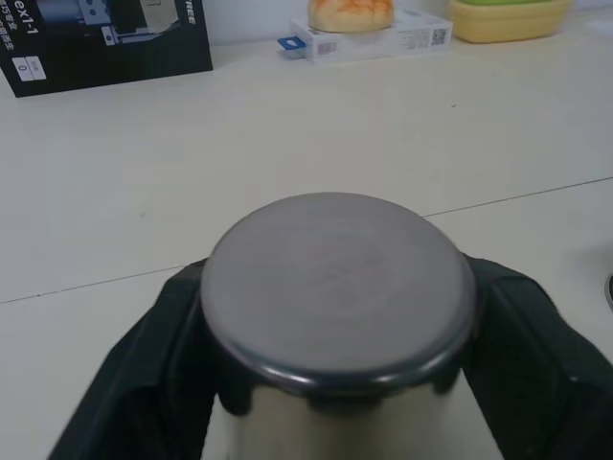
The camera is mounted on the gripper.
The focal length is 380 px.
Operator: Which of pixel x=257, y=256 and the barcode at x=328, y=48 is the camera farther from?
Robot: I'd go with the barcode at x=328, y=48.
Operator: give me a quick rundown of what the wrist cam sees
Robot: A large rounded grey object with a smooth, slightly shiny top fills the lower middle, with dark gripper fingers on either side of it. Behind it is a pale tabletop with thin dark seams running across. Along the back are a black printed box, a white box with a bread-like item by it, and a yellow container with something green on top.
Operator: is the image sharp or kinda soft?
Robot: It's a bit soft, especially on the gripper and the grey object up close.
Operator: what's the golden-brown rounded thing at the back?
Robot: looks like a bread bun
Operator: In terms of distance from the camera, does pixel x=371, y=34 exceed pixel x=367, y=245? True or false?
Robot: True
